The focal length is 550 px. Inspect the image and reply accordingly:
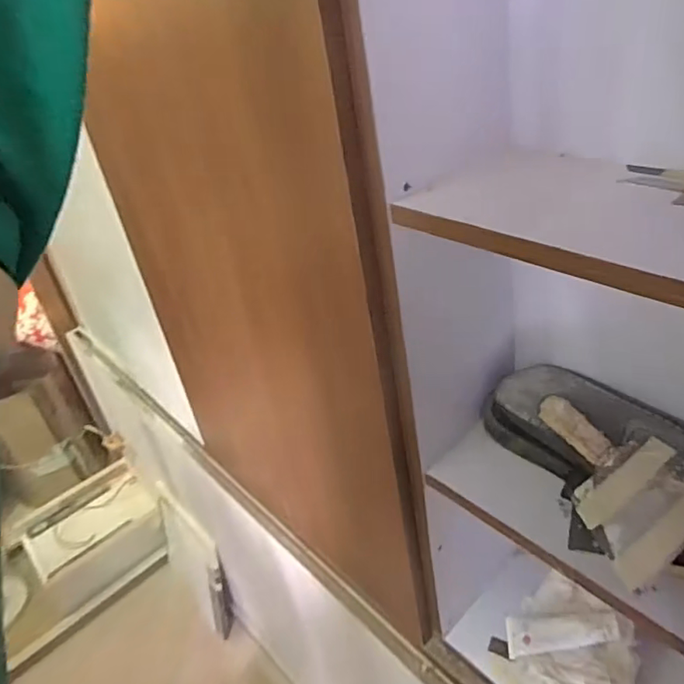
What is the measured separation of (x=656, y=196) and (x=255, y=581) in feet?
4.584

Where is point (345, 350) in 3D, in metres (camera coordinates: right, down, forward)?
(0.009, 0.006, 0.650)

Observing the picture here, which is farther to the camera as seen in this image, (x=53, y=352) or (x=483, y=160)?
(x=53, y=352)

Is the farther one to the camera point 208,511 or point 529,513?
point 208,511

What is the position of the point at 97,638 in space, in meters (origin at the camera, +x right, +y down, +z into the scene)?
(-0.684, 0.841, 1.862)

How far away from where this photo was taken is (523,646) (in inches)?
33.38

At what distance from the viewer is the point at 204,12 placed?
1.814 ft

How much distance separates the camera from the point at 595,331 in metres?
0.629

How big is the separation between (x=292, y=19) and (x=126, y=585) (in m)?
1.982

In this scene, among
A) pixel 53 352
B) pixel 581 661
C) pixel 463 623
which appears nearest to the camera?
pixel 581 661

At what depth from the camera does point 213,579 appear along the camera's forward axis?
5.684 ft

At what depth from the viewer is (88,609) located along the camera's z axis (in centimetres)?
192.8

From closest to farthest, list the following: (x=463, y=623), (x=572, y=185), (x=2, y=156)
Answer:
(x=2, y=156)
(x=572, y=185)
(x=463, y=623)

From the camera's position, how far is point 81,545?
6.792 feet

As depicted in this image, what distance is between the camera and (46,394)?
2573 millimetres

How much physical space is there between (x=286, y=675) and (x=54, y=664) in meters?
0.628

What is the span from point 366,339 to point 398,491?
228mm

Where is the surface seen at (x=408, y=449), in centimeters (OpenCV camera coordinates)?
(8.5, 12.5, 67.3)

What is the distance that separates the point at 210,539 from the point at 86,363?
2.475 feet

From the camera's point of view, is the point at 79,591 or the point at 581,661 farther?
the point at 79,591

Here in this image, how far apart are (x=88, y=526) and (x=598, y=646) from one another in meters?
1.850

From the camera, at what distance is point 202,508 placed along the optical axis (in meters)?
1.613

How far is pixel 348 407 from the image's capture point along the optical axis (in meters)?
0.714
